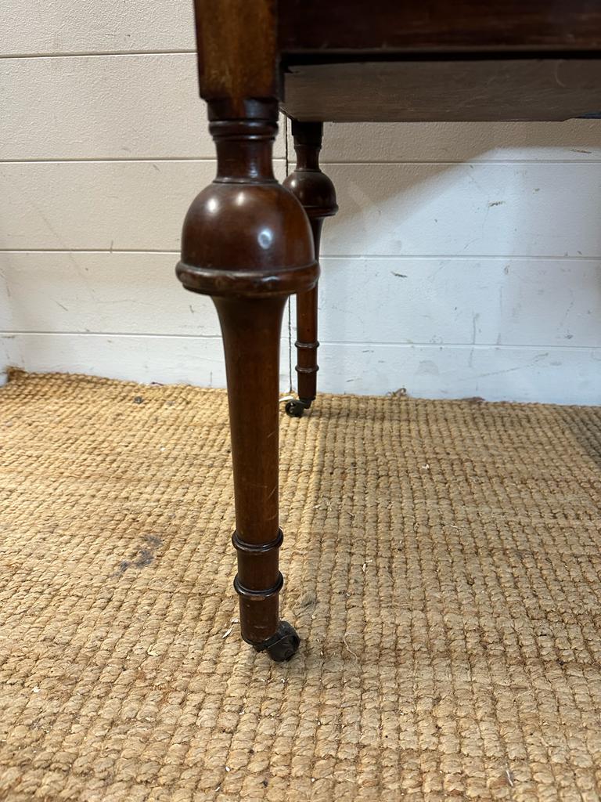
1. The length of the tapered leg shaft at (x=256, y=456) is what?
Lengthwise, the tapered leg shaft at (x=256, y=456) comes in at around 28.1cm.
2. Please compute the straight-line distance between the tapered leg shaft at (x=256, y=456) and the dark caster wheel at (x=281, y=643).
As the crow flies, the tapered leg shaft at (x=256, y=456) to the dark caster wheel at (x=281, y=643) is 19.1cm.
